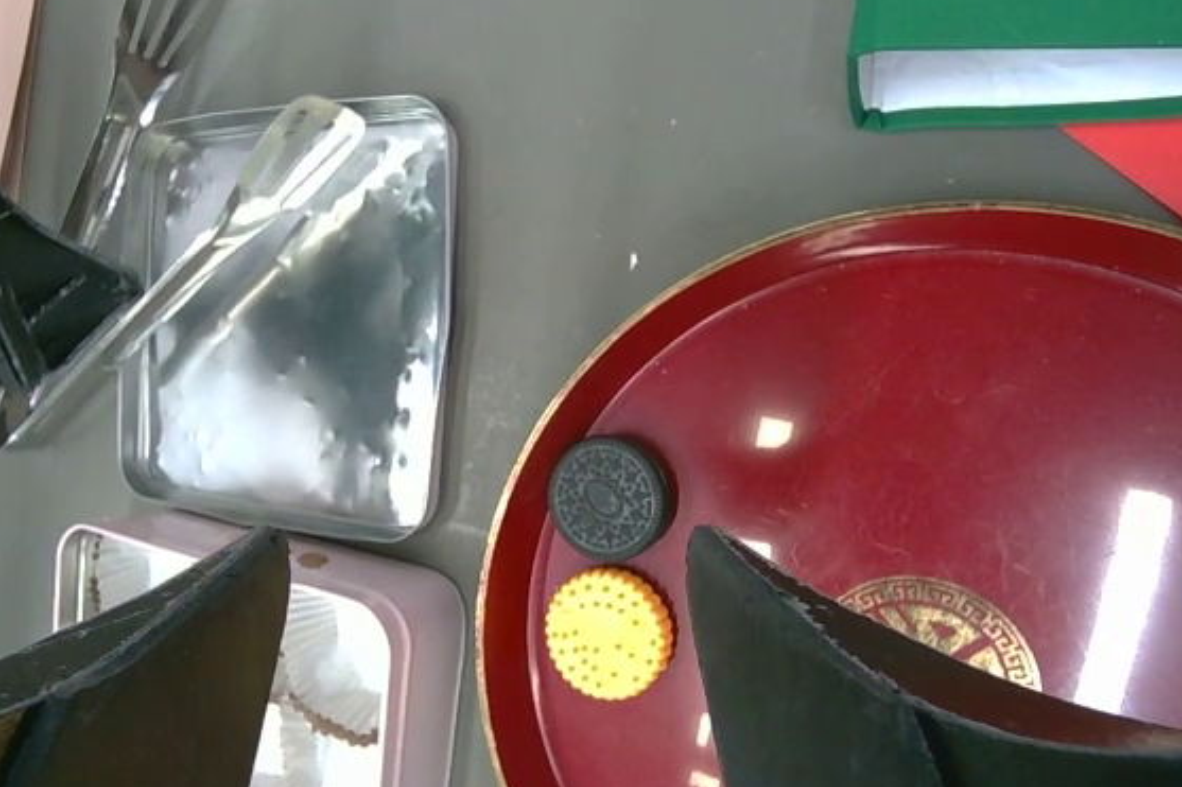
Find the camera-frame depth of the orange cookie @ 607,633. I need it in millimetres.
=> 304 millimetres
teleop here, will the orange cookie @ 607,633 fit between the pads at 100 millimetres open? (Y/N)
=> Y
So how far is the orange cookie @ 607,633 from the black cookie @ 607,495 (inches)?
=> 2 inches
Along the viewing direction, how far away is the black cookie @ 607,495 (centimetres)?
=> 30 centimetres
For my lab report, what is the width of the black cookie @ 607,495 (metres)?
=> 0.04 metres
